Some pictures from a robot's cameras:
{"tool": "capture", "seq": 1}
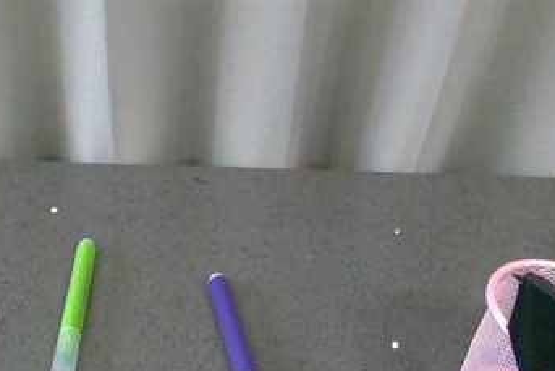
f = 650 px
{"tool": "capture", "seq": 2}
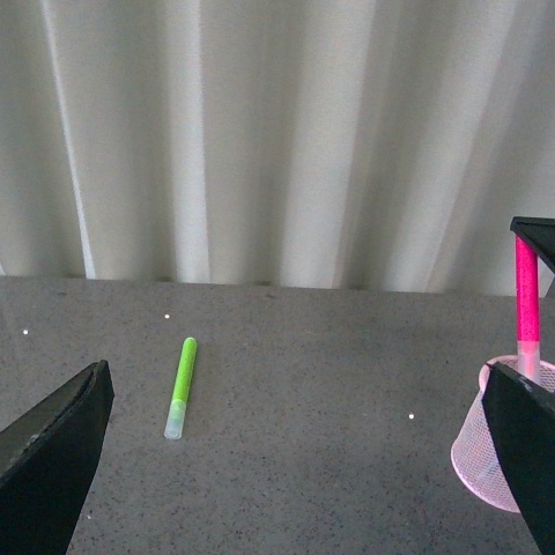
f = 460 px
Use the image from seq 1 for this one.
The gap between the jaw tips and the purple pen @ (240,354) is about 359 millimeters.
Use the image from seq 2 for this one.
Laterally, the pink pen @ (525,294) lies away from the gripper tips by 190 millimeters right.
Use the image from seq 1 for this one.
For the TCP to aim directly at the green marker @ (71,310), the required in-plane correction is 91 millimeters left and 258 millimeters down.
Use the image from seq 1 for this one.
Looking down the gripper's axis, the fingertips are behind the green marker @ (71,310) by 276 millimeters.
